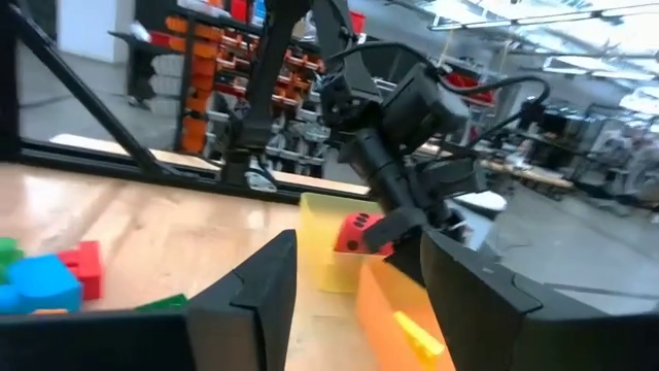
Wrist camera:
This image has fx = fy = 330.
what sideways move puts the gripper in line with the small blue brick seen at x=44, y=282?

left 27.0 centimetres

Please estimate how far the small blue brick seen at x=44, y=282 lies ahead of the gripper tips along its pointing axis.

about 15.3 centimetres

